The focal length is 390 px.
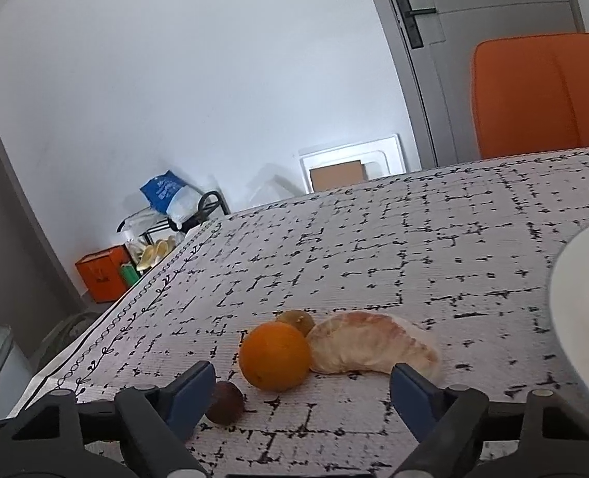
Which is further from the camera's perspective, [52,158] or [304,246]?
[52,158]

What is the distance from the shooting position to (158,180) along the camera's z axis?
1.904 metres

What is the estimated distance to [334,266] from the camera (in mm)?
320

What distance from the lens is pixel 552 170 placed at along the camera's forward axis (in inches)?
13.68

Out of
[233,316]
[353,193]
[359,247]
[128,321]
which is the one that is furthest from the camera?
[353,193]

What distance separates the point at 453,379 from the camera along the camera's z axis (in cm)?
18.0

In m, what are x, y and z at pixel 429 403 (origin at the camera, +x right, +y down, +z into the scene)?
(0.036, 0.043, 0.092)

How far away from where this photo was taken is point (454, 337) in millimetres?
206

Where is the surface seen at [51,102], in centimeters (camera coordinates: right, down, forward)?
(-151.6, -89.1, 197.3)

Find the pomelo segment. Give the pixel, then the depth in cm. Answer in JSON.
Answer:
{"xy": [373, 343], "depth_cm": 20.7}

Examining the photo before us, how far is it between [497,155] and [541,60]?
25.6 cm

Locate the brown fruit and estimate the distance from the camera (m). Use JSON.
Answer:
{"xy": [226, 403], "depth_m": 0.199}

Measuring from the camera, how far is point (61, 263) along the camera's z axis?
2.464 metres

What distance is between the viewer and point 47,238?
2.417m

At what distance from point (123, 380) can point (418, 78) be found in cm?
156.6

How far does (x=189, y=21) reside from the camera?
159.8 cm

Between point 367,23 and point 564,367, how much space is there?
1.603m

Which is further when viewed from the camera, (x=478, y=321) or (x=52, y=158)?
(x=52, y=158)

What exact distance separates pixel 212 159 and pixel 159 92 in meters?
0.460
